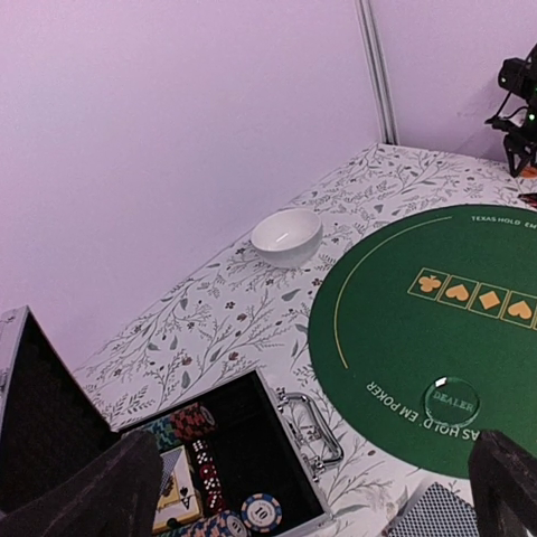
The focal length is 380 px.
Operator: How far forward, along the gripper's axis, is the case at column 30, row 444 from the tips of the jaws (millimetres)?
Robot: About 74 mm
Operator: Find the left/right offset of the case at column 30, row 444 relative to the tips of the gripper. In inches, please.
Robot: 8.8 in to the left
